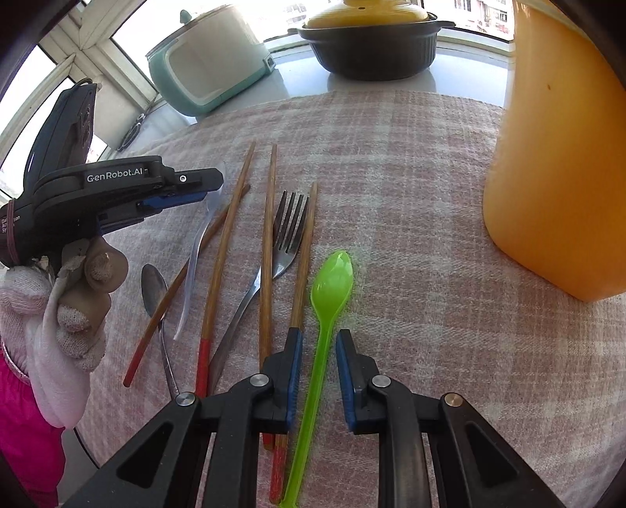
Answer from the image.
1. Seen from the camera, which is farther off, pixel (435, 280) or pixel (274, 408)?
pixel (435, 280)
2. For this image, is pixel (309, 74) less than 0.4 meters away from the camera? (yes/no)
Yes.
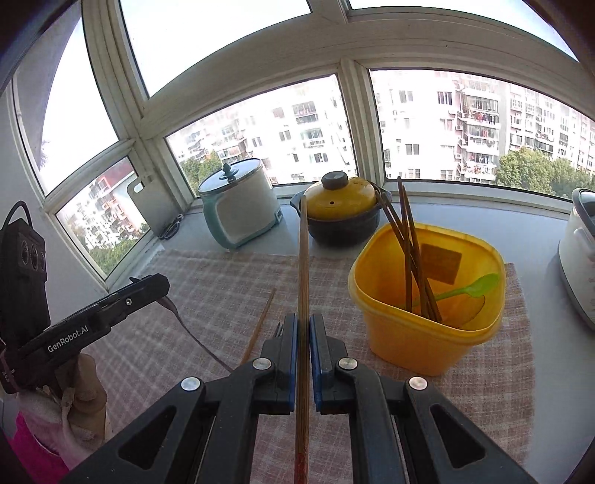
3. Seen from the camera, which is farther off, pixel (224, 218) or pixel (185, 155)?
pixel (185, 155)
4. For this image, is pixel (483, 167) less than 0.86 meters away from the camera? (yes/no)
Yes.
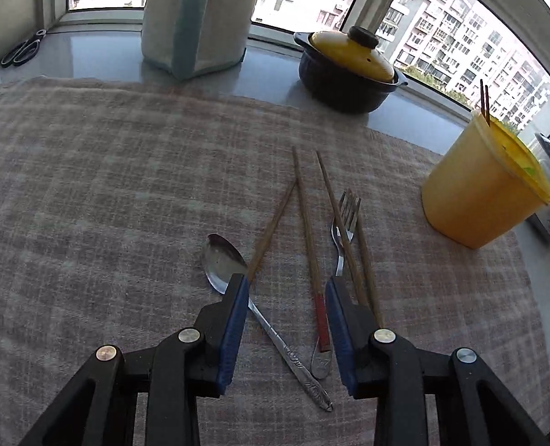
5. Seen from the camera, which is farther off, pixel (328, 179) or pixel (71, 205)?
pixel (328, 179)
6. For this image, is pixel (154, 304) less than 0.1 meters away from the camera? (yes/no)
No.
